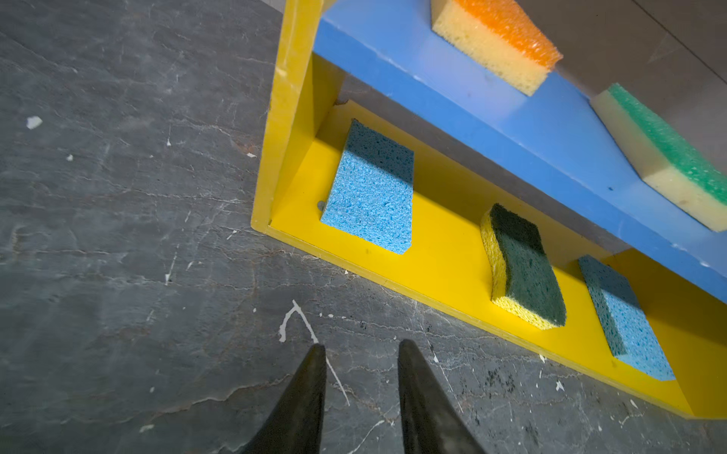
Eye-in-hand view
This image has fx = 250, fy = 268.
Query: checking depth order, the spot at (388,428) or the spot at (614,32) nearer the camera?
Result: spot at (388,428)
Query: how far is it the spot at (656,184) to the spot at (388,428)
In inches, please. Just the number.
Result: 8.7
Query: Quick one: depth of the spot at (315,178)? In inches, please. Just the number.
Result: 8.9
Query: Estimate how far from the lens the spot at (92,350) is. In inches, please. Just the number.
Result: 4.9
